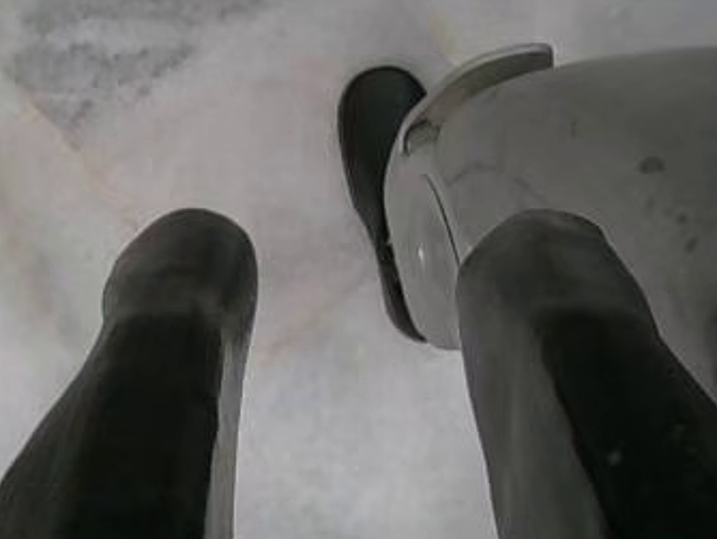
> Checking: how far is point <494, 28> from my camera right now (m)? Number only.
0.568
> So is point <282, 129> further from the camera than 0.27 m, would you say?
Yep
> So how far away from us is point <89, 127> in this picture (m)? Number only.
0.569
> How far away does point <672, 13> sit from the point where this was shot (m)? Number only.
0.569
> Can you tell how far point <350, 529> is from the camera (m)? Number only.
0.627
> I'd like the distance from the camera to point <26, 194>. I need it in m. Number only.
0.575
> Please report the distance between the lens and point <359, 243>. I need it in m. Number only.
0.591
